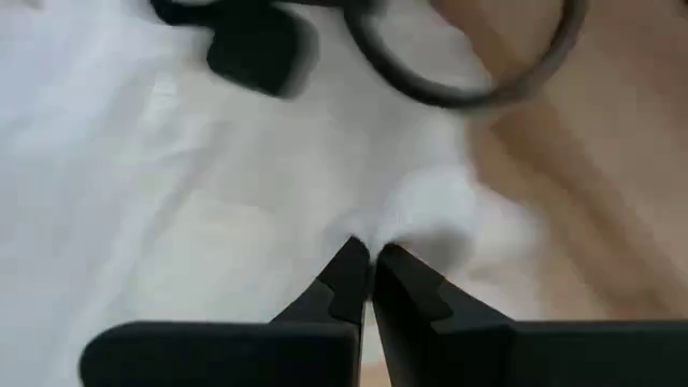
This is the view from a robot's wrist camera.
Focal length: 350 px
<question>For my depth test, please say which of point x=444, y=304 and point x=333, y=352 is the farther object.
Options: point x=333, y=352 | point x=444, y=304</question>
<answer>point x=444, y=304</answer>
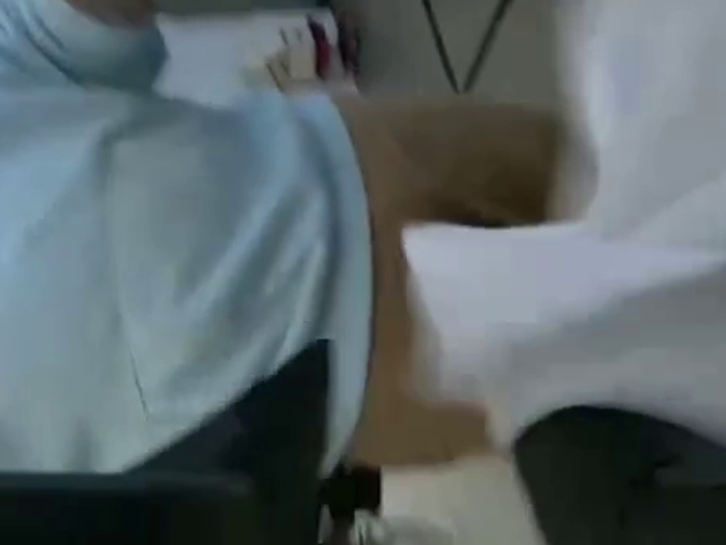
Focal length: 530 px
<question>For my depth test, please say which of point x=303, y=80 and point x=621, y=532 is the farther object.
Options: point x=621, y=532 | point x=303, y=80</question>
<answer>point x=303, y=80</answer>
